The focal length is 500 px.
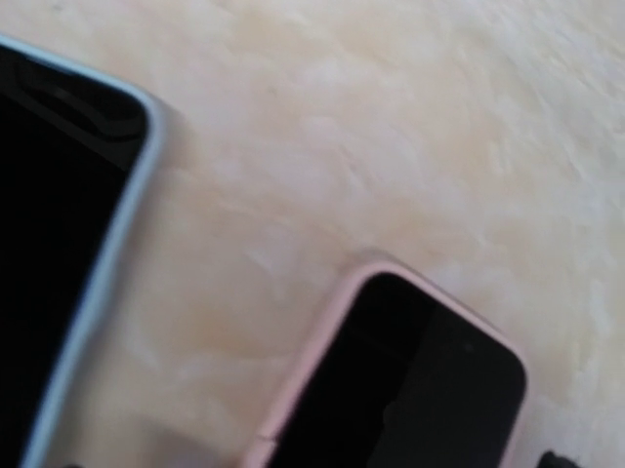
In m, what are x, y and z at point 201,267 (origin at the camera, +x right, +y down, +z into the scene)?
(-0.029, 0.009, 0.137)

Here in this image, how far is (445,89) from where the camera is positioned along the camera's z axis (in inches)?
7.51

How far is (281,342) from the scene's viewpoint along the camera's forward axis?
0.140m

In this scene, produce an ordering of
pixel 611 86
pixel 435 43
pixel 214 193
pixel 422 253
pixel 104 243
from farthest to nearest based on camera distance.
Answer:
1. pixel 611 86
2. pixel 435 43
3. pixel 422 253
4. pixel 214 193
5. pixel 104 243

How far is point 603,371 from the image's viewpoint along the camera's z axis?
18.7cm

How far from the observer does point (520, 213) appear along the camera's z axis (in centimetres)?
18.9

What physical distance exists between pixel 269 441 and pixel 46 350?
60 millimetres

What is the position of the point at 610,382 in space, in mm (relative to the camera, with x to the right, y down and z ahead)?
(129, 63, 188)

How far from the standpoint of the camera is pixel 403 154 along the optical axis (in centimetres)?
17.4

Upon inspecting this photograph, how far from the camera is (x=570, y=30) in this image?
0.243m

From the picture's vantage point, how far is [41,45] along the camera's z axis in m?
0.134

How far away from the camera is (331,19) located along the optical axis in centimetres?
17.8

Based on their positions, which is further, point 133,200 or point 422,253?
point 422,253

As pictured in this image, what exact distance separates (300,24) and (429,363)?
123 millimetres

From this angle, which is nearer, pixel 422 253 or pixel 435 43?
pixel 422 253

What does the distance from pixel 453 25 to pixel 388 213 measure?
0.328 feet

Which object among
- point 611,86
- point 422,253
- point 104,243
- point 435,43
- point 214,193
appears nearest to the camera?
point 104,243

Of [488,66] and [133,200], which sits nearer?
[133,200]

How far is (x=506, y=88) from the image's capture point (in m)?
0.206

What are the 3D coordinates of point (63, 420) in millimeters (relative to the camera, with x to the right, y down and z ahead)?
(-61, 47, 113)

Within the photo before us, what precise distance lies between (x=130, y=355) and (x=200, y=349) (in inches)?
0.74

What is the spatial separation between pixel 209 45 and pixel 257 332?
0.305ft
